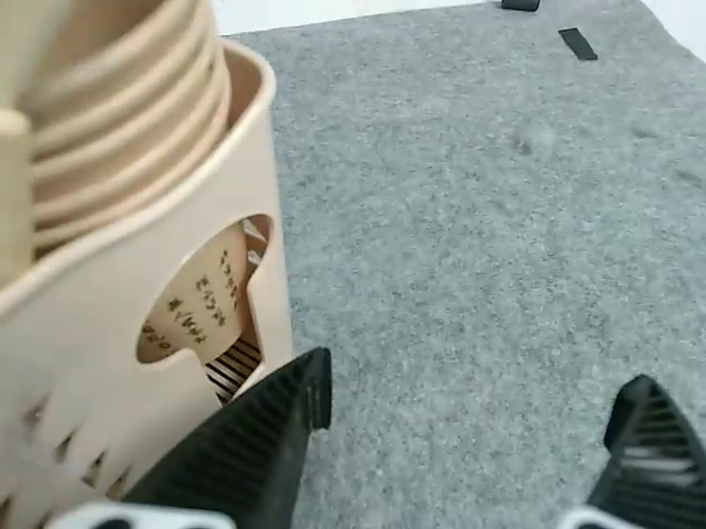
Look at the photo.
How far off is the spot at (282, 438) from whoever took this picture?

0.094 m

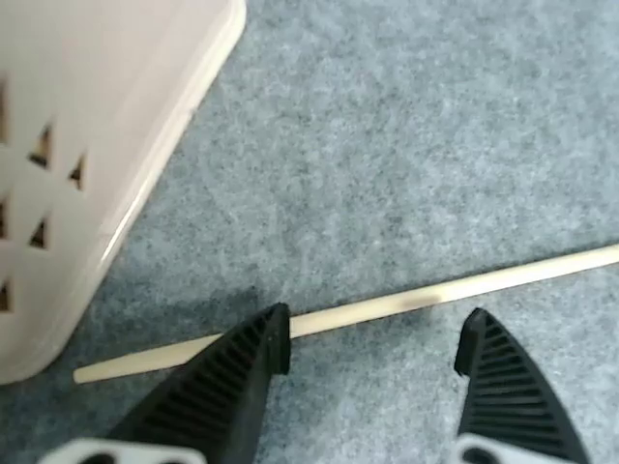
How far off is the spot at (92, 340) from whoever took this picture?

0.121 m

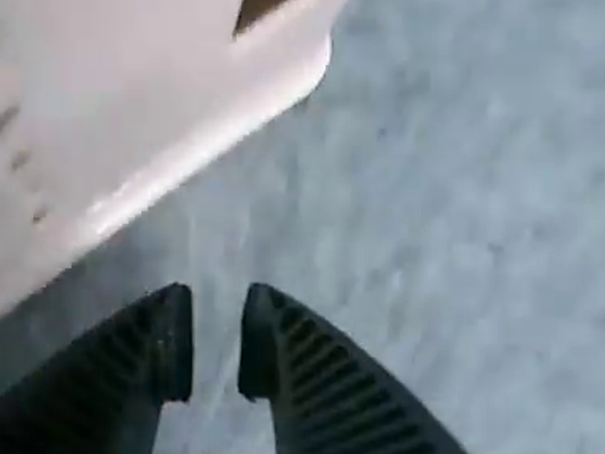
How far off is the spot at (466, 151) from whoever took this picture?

0.175 m

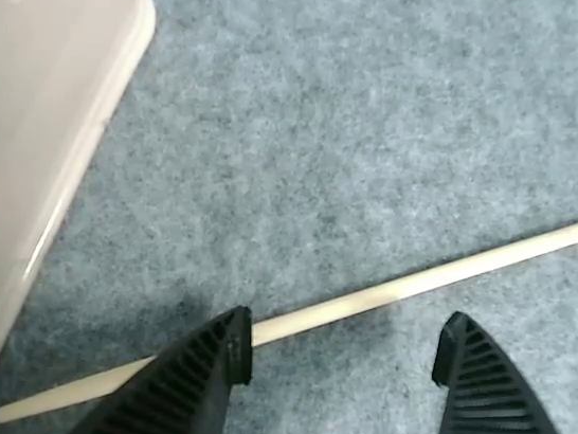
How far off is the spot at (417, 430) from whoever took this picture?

0.131 m

